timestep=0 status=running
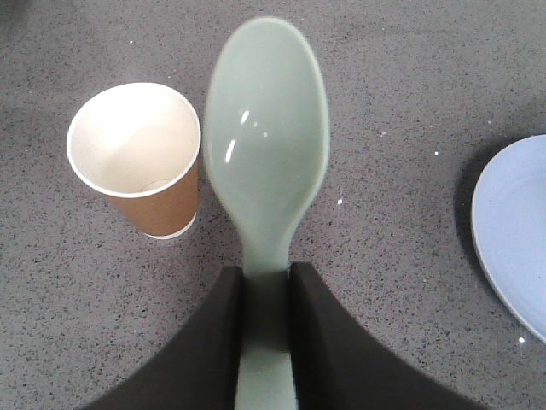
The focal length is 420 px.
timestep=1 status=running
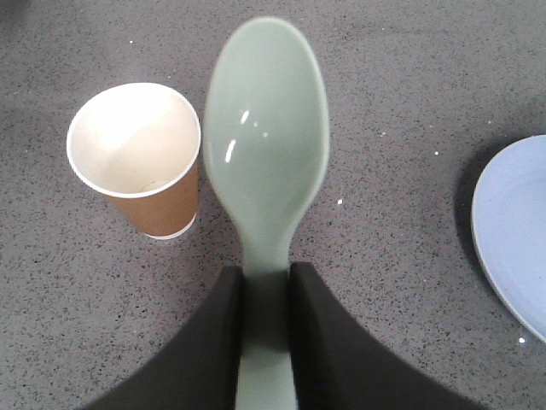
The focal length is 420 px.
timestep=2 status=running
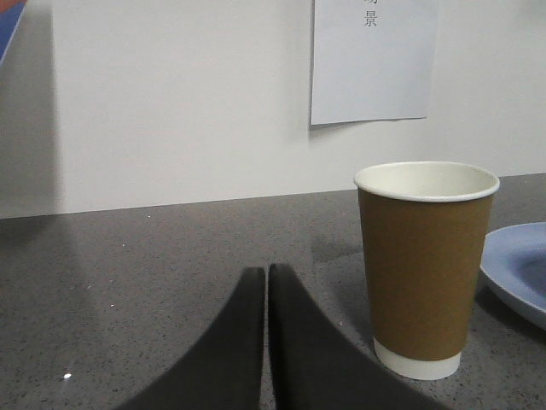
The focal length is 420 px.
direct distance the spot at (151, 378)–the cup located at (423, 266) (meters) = 0.188
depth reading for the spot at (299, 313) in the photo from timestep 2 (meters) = 0.090
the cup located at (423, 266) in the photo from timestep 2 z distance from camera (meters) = 0.254
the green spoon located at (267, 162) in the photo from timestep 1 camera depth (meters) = 0.144
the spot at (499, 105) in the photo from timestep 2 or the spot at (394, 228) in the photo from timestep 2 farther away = spot at (499, 105) in the photo from timestep 2
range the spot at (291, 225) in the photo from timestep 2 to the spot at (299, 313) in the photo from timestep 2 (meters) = 0.461
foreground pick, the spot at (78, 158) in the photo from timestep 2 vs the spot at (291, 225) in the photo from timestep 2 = spot at (291, 225) in the photo from timestep 2
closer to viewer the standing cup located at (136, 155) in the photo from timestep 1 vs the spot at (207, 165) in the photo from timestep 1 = spot at (207, 165) in the photo from timestep 1
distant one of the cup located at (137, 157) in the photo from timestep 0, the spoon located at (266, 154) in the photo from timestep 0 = cup
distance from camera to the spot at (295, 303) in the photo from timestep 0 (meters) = 0.100
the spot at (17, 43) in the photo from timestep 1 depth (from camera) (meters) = 0.473
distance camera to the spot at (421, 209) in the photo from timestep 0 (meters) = 0.408
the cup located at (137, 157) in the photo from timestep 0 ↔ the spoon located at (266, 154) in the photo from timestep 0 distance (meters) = 0.232
